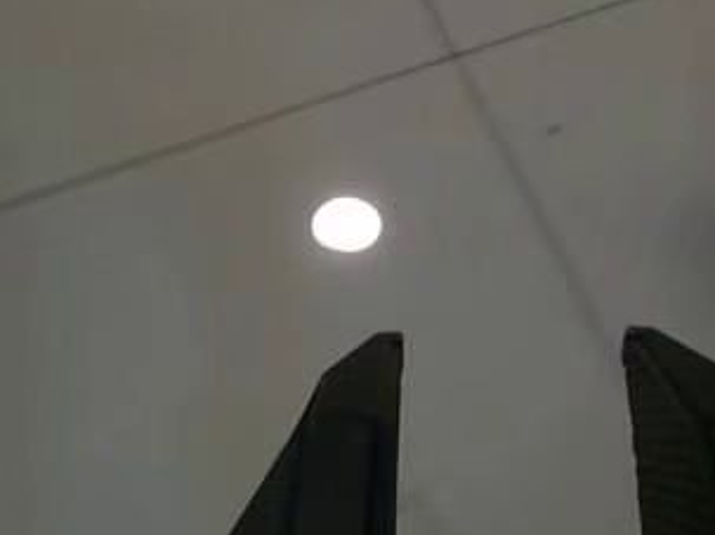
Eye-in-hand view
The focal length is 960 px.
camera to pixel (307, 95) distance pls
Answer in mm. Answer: 914 millimetres.
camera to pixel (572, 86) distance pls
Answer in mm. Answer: 885 millimetres.
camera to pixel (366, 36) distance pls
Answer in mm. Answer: 939 millimetres.
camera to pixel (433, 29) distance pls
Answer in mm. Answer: 934 millimetres.
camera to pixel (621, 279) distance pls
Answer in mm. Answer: 793 millimetres.
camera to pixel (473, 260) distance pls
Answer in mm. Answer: 818 millimetres.
